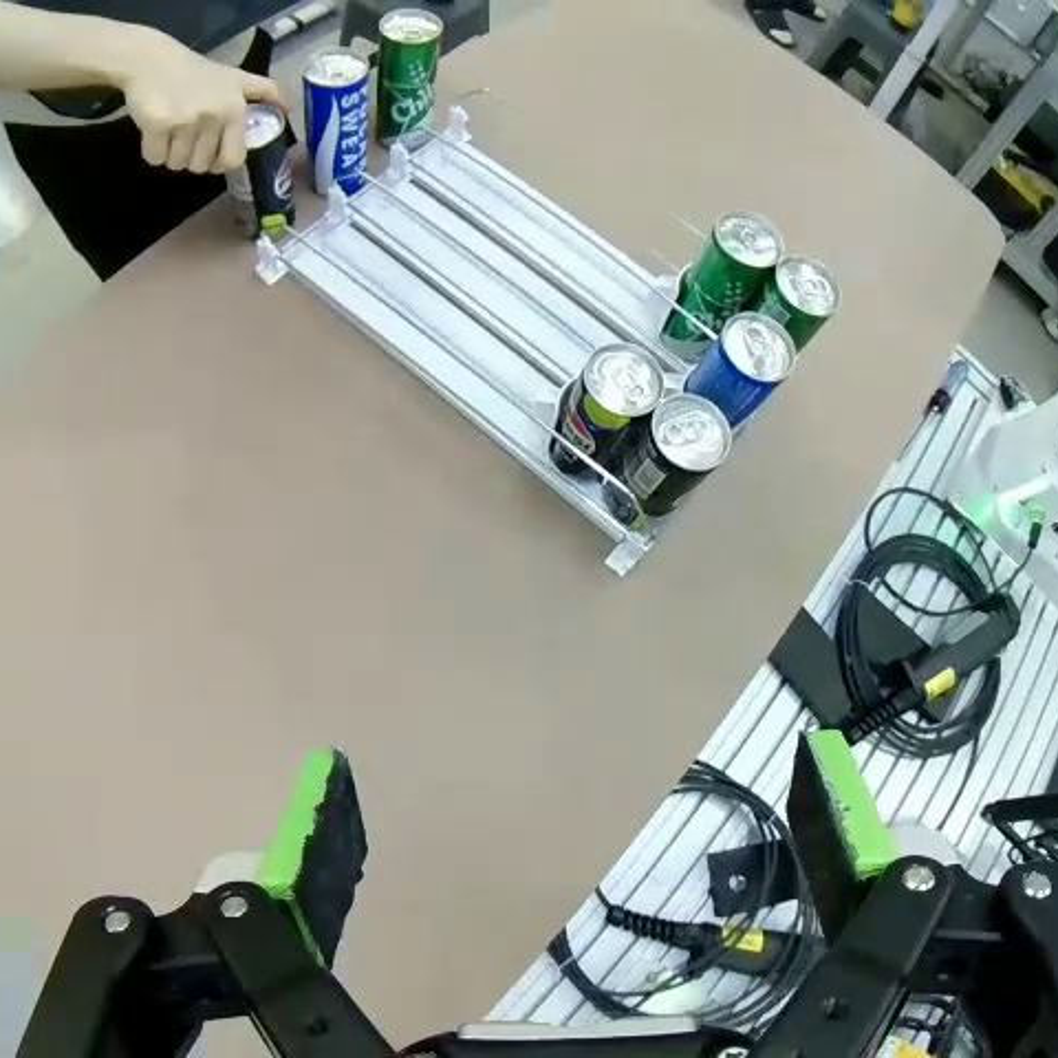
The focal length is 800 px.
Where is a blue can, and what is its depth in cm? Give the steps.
Pixel: (752, 358)
Endpoints: (716, 344), (772, 387)
Size in pixels = sqrt((772 - 716)^2 + (387 - 344)^2) = 71 px
Actual size: about 4.5 cm
Depth = focal length * actual size / size in pixels = 800 * 4.5 / 71 = 50.7 cm
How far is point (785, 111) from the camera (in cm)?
79.2
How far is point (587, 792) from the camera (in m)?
0.521
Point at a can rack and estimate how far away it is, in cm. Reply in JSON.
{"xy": [488, 287], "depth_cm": 62.7}
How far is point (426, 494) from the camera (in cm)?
56.7
